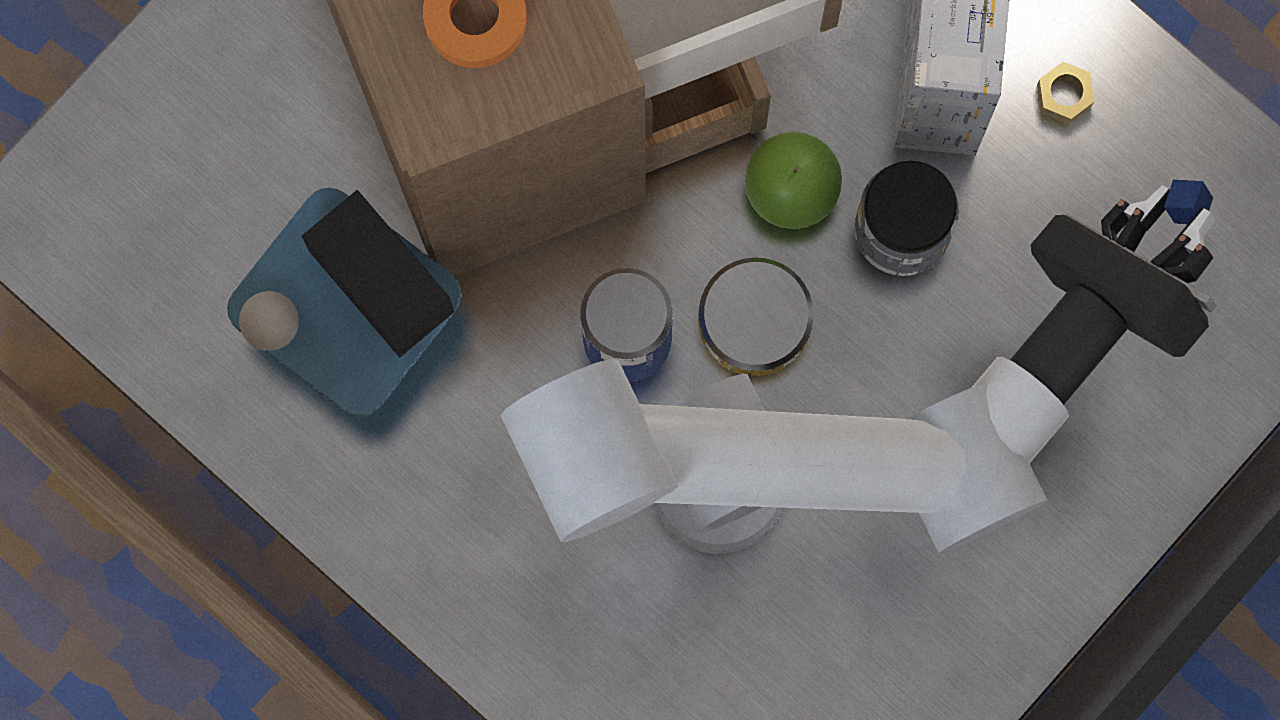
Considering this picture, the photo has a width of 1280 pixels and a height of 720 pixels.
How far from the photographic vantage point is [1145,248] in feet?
9.331

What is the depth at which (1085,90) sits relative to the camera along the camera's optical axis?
284.1 centimetres

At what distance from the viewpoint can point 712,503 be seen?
2.327 m

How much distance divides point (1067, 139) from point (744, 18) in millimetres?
440

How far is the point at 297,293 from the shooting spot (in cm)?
275.7

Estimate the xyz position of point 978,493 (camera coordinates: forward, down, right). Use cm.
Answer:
(241.5, 8.5, 21.5)

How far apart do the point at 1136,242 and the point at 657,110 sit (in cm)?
48.7

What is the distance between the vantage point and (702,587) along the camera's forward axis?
2807mm

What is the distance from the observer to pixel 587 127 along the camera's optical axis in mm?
2517

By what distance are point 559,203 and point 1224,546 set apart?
543mm

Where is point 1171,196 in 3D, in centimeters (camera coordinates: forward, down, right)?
(247.8, -10.7, 34.7)

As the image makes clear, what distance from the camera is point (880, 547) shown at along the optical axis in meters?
2.811

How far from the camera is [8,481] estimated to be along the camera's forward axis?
347.9 cm

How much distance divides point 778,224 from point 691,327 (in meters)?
0.103

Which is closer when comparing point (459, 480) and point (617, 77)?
point (617, 77)

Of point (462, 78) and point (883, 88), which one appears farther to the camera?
point (883, 88)

